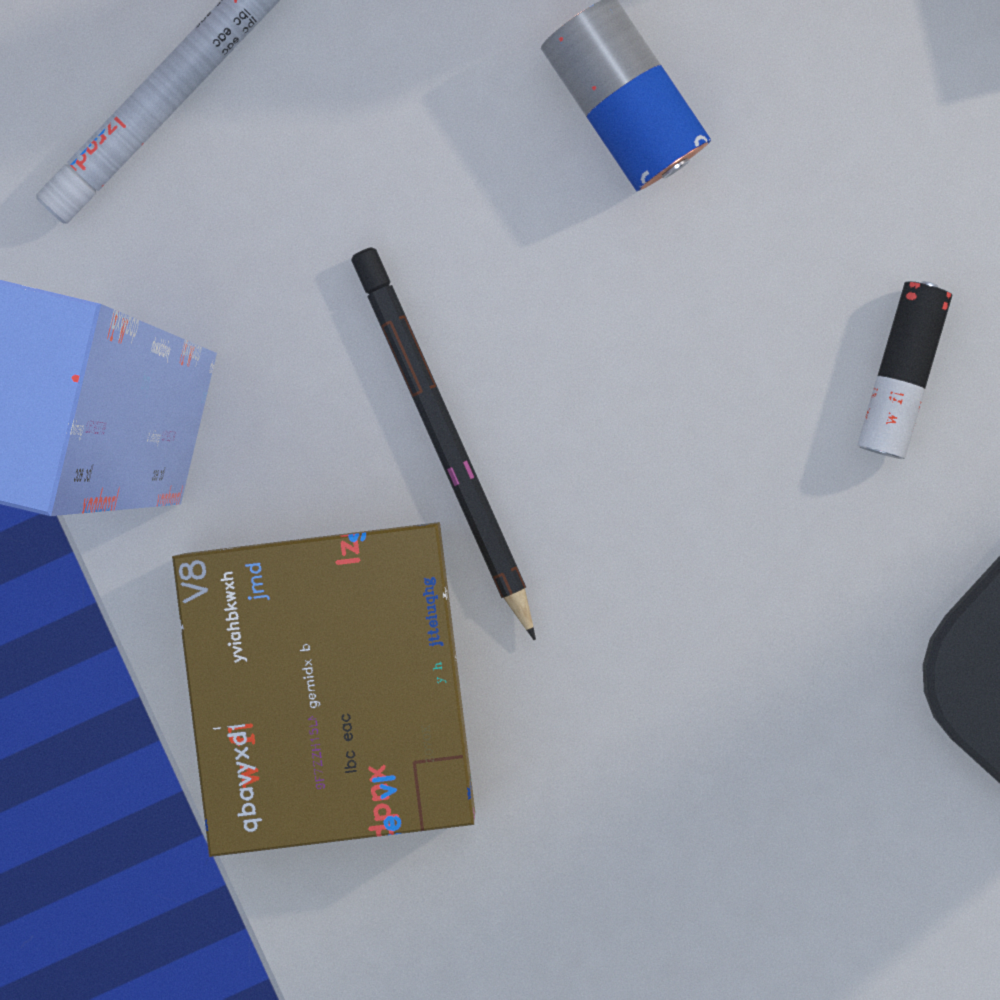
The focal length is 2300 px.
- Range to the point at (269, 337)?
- ~67 cm
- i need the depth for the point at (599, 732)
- ~68 cm
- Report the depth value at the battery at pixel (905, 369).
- ~66 cm
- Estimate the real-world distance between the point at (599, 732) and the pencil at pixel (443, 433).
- ~10 cm
